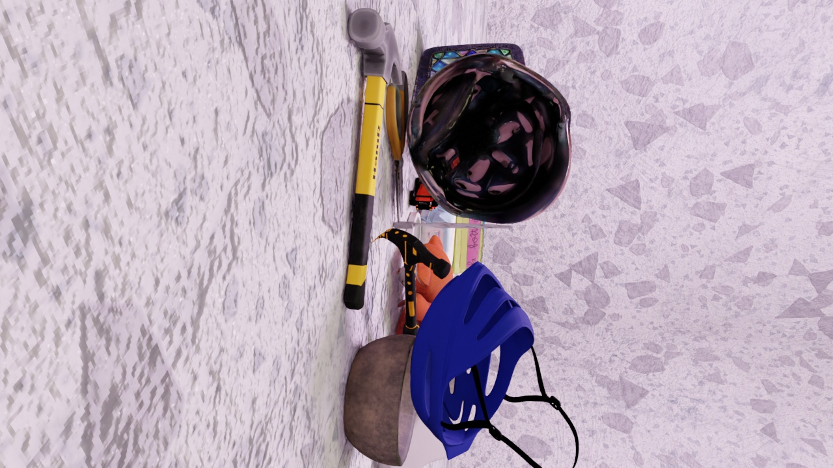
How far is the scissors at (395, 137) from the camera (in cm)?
85.9
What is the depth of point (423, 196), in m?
1.054
